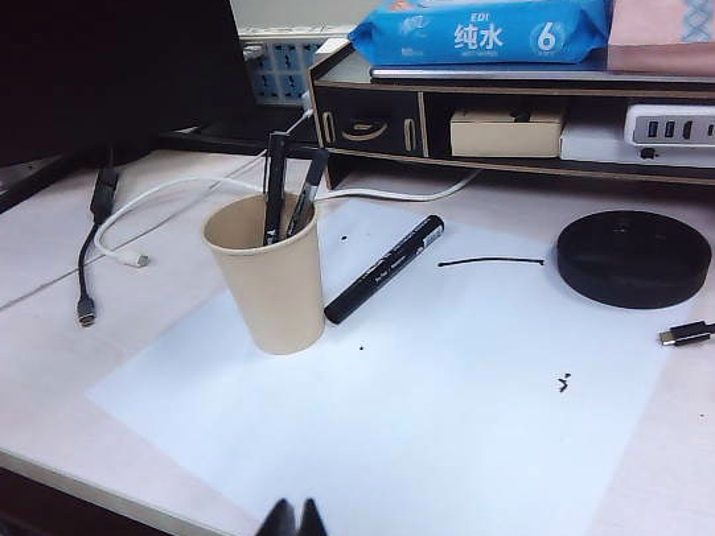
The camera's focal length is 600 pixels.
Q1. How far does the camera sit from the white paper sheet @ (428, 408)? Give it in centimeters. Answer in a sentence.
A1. In this image, the depth of the white paper sheet @ (428, 408) is roughly 35.3 centimeters.

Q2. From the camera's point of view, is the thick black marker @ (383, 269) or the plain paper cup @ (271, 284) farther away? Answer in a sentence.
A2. Comparing the thick black marker @ (383, 269) and the plain paper cup @ (271, 284), the more distant object is the thick black marker.

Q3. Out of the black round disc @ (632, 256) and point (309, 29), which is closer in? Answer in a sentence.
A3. Of the black round disc @ (632, 256) and point (309, 29), the camera is closer to the black round disc @ (632, 256).

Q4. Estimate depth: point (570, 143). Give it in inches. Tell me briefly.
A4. In camera coordinates, point (570, 143) has a depth of 19.2 inches.

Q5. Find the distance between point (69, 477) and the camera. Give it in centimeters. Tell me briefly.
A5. The camera is separated from point (69, 477) by 35.3 centimeters.

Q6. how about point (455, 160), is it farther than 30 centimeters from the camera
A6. Yes

